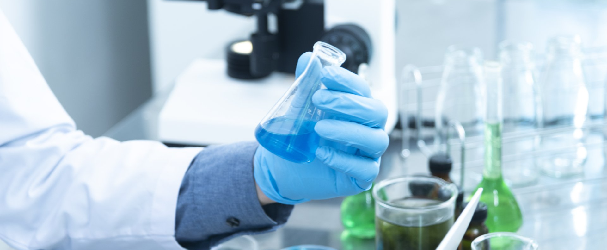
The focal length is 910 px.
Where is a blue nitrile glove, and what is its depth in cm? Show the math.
Position in the image: (338, 132)
Edge pixels: (287, 203), (370, 89)
Size in pixels = √((370 - 287)² + (203 - 89)²) = 141 px
Real size ≈ 11.7 cm
Distance = focal length · real size / size in pixels = 910 · 11.7 / 141 = 75.5 cm
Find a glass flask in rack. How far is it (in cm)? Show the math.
Position in the image: (493, 160)
Edge pixels: (489, 62), (501, 230)
Size in pixels = √((501 - 489)² + (230 - 62)²) = 168 px
Real size ≈ 15.8 cm
Distance = focal length · real size / size in pixels = 910 · 15.8 / 168 = 85.6 cm
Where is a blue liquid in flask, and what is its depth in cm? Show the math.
Position in the image: (288, 139)
Edge pixels: (255, 129), (317, 147)
Size in pixels = √((317 - 255)² + (147 - 129)²) = 65 px
Real size ≈ 5.2 cm
Distance = focal length · real size / size in pixels = 910 · 5.2 / 65 = 72.8 cm
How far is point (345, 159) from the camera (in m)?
0.76
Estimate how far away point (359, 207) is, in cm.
91.6
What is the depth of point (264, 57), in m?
1.13
